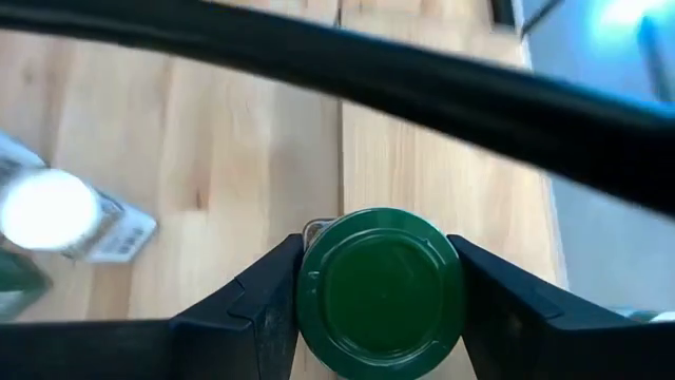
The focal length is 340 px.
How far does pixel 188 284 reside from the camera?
0.290m

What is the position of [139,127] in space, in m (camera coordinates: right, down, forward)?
(-0.188, -0.060, 0.314)

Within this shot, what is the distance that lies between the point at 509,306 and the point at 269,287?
4.9cm

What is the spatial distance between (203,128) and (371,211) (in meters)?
0.285

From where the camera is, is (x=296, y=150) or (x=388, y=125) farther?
(x=296, y=150)

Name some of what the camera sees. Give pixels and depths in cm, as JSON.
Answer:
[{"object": "wood tabletop", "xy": [212, 137], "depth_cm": 32.4}, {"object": "green-lidded jar", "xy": [381, 291], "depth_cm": 8.3}, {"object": "white-lidded jar", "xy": [47, 211], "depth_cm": 18.7}]

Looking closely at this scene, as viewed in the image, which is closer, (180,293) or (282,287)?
(282,287)

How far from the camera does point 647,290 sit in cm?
124.4

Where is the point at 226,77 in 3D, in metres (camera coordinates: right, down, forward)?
(-0.117, -0.114, 0.341)

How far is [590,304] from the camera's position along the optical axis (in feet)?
0.205

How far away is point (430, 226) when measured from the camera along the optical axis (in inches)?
3.37

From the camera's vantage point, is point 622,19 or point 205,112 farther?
point 622,19

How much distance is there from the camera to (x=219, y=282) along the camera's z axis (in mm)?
296

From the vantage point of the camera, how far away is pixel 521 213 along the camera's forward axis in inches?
12.32

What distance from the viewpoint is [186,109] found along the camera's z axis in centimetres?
32.6

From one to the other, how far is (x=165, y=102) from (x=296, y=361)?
26.7cm

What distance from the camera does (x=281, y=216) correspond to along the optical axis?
0.318 metres

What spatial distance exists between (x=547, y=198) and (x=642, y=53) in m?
2.145
